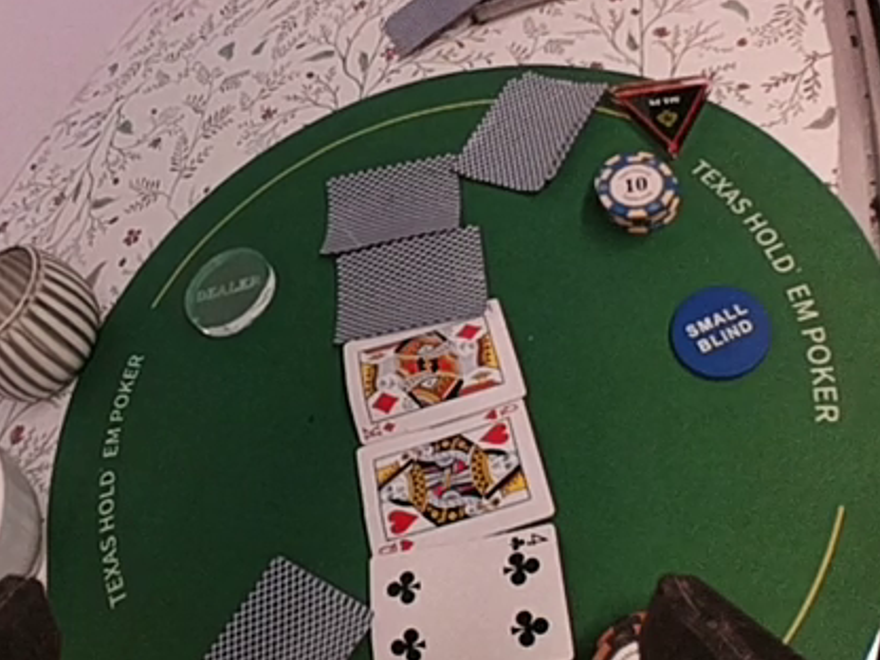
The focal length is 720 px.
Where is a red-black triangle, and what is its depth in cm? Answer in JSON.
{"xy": [665, 106], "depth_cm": 38.9}
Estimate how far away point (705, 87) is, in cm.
38.4
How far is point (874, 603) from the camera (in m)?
0.206
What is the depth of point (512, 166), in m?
0.412
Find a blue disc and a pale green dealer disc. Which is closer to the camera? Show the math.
Blue disc: pixel (722, 328), depth ~ 30.1 cm
Pale green dealer disc: pixel (233, 286), depth ~ 44.1 cm
Depths: 30.1 < 44.1
Closer to the camera: blue disc
